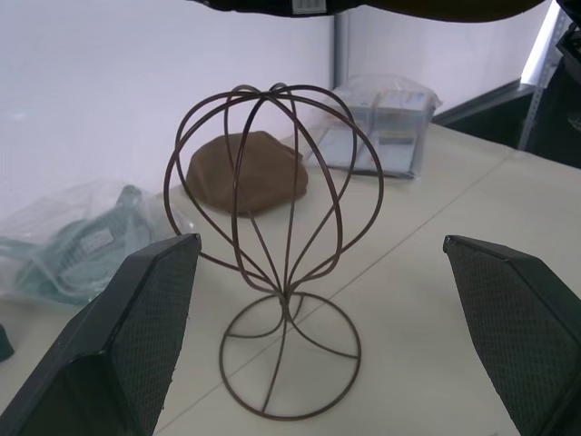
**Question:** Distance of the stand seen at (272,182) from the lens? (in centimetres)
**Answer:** approximately 58.8cm

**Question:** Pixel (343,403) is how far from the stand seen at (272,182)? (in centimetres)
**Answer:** approximately 35.3cm

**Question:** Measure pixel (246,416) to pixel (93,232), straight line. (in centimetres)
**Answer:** approximately 31.3cm

